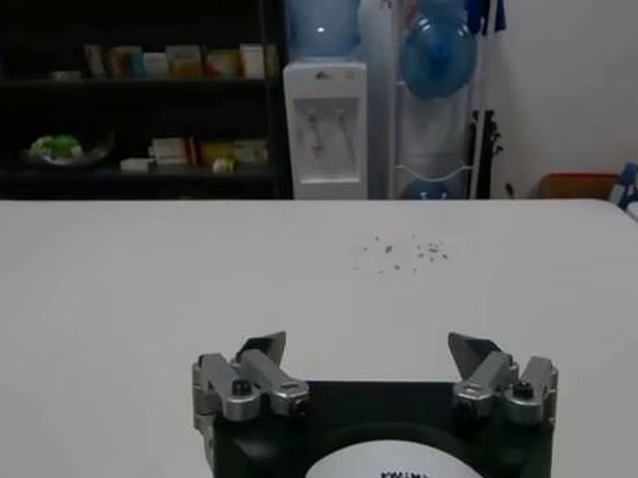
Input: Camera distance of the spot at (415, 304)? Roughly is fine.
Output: Approx. 0.42 meters
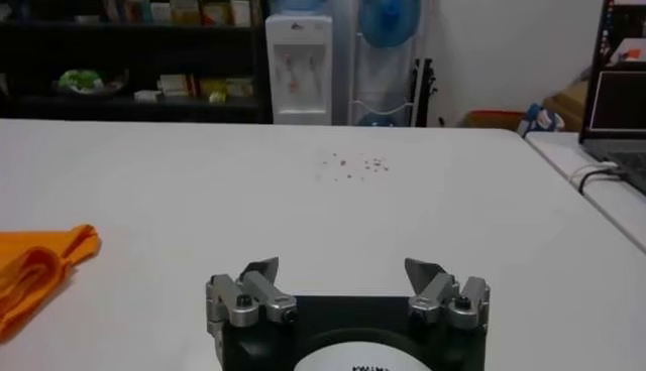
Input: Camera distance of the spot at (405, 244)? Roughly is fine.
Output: Approx. 0.38 meters
